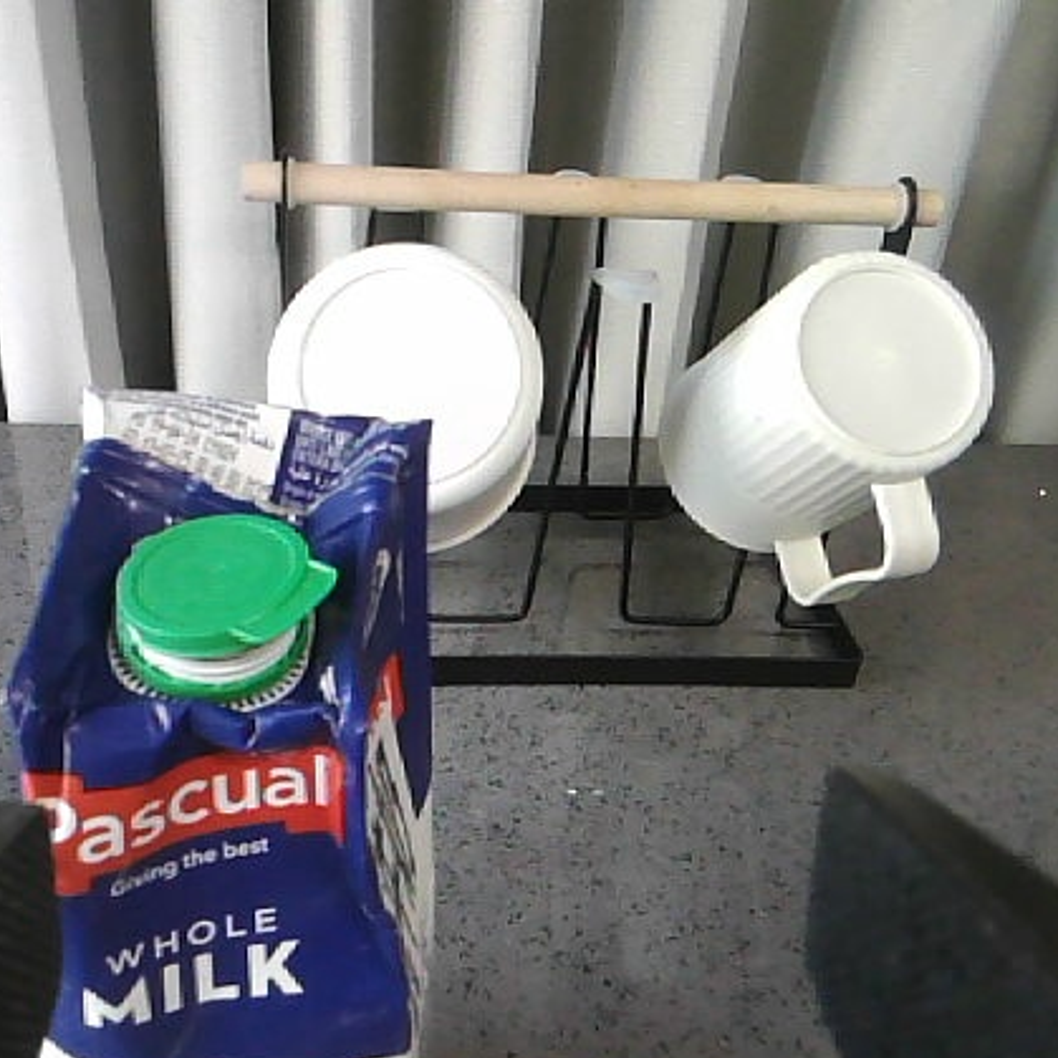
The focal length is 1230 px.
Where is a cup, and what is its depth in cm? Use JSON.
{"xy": [816, 417], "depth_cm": 38.0}
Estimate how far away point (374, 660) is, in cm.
19.9
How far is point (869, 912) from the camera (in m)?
0.096
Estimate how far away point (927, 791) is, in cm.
44.2
